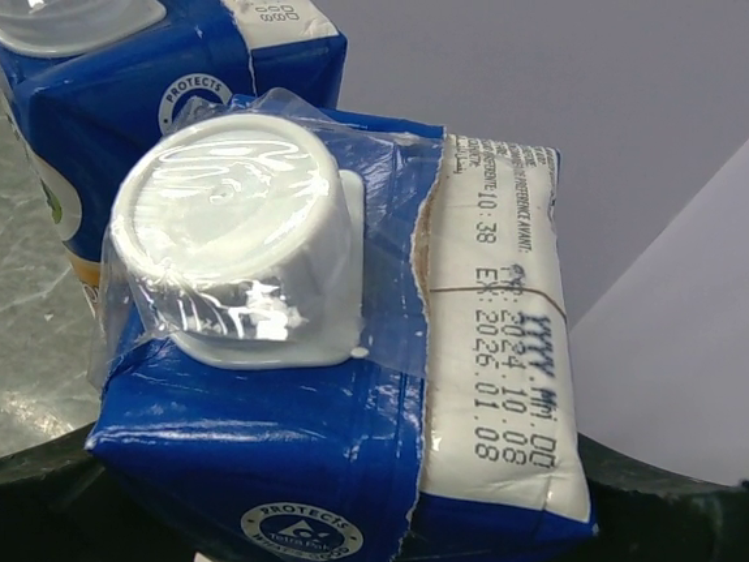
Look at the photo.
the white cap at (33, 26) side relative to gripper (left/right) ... left
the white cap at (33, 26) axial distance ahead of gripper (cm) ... 1.7
